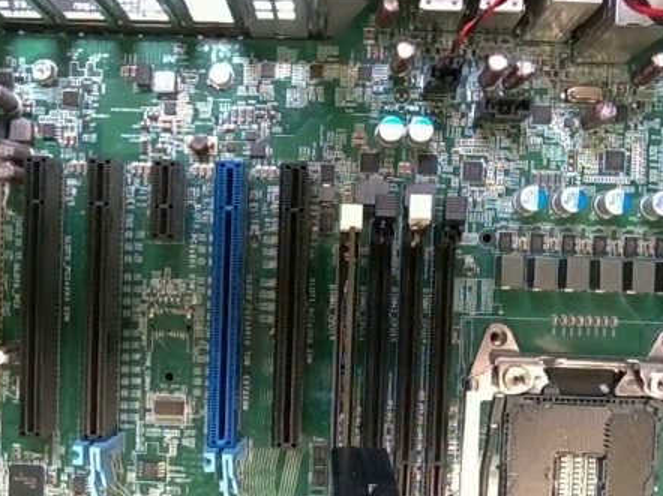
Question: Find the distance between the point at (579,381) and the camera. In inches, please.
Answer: 7.5 inches

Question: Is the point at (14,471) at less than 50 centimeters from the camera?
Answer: yes

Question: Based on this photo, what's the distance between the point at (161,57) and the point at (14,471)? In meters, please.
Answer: 0.146 meters

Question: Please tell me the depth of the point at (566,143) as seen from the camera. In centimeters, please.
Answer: 19.8 centimeters

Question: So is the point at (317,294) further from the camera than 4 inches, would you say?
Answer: yes

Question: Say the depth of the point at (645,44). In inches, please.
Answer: 7.3 inches

